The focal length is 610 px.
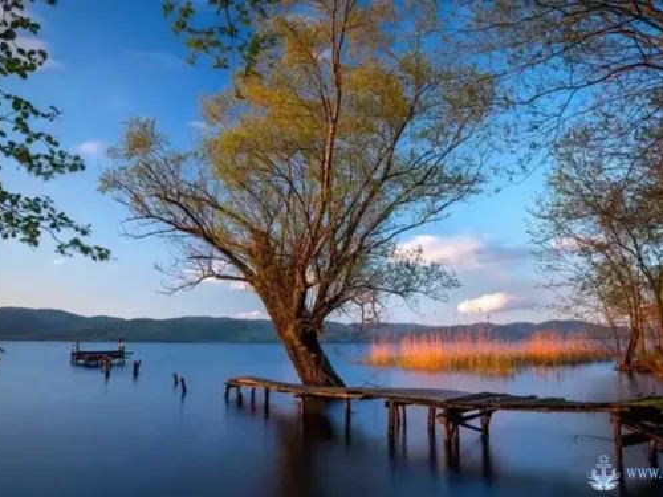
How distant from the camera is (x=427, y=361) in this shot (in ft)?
87.2

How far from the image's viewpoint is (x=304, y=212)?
1551 cm

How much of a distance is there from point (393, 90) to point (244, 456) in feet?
30.3

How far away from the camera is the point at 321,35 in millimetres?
15148

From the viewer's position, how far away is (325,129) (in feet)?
50.4

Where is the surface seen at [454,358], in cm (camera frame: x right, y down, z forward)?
(515, 463, 2581)

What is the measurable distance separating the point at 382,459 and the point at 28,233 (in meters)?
7.78

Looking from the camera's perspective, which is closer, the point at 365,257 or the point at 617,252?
the point at 365,257

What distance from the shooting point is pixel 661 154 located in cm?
851

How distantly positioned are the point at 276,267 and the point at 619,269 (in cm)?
1292

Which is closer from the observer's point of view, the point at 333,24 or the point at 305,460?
the point at 305,460

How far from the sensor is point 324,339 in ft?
56.3

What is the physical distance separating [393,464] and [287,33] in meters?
10.0

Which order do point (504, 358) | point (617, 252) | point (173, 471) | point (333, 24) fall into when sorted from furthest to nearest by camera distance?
point (504, 358), point (617, 252), point (333, 24), point (173, 471)

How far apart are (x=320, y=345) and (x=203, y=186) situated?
5.54 m

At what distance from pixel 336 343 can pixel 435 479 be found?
29.2ft

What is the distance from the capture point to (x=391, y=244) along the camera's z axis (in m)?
16.1

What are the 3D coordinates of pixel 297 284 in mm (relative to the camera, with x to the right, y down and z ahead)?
(-874, 924, 15842)

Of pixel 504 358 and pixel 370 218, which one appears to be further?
pixel 504 358

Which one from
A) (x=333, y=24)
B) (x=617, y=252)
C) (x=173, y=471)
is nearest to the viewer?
(x=173, y=471)

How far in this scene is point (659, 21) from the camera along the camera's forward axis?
20.2ft

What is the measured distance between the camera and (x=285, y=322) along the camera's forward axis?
1668cm

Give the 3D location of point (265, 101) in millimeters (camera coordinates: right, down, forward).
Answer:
(-1634, -3662, 15262)
